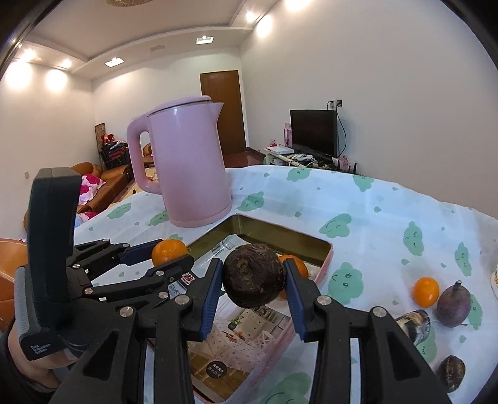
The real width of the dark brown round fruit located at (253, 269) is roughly 3.7 centimeters.
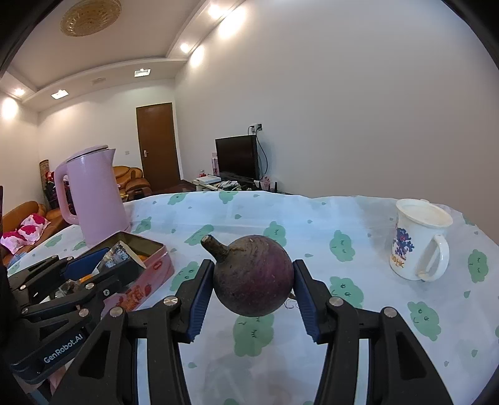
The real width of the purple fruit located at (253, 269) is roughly 4.4 centimeters.
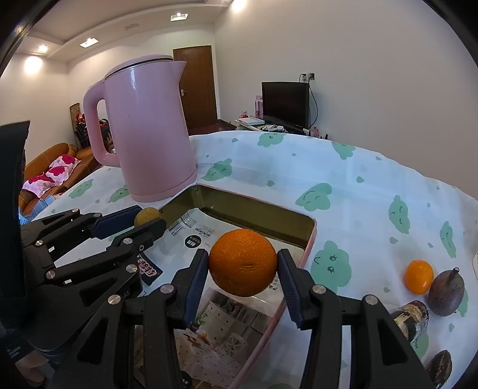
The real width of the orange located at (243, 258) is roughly 4.2 centimeters.
